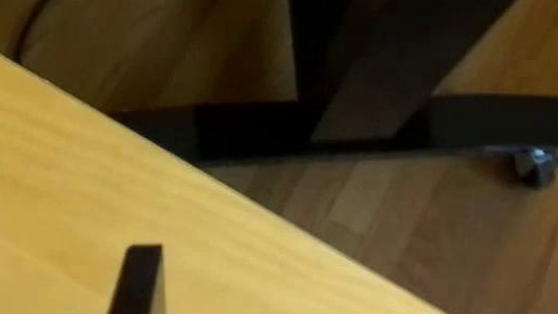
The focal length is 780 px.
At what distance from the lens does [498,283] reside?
110.9cm

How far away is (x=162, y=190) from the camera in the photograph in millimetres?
303

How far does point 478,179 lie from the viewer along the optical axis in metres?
1.141

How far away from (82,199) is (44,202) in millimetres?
15

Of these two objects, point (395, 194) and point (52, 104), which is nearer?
point (52, 104)

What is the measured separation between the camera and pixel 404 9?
59.6 centimetres

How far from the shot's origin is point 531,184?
1140mm

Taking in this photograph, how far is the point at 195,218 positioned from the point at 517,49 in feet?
3.270

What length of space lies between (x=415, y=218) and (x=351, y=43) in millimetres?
476

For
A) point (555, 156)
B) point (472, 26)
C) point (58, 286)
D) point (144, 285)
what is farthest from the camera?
point (555, 156)

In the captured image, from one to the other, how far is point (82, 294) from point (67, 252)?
0.055 ft

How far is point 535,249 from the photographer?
3.698 ft

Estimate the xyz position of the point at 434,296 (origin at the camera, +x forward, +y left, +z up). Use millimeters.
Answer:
(1093, -213, -193)

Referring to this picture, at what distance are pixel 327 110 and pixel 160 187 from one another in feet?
1.860

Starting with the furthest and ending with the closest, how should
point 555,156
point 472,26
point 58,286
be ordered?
point 555,156, point 472,26, point 58,286

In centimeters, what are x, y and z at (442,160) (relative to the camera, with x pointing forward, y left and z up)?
(114.1, -23.2, -0.6)

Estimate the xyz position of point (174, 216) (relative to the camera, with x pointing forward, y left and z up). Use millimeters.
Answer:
(301, 41, -23)

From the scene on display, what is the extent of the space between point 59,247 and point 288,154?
0.720 m

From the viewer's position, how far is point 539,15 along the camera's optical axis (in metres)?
1.222

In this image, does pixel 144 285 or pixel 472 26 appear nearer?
pixel 144 285

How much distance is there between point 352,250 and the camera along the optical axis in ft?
3.591

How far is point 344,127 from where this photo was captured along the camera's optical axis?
91.2 centimetres

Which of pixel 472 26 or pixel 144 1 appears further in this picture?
pixel 144 1
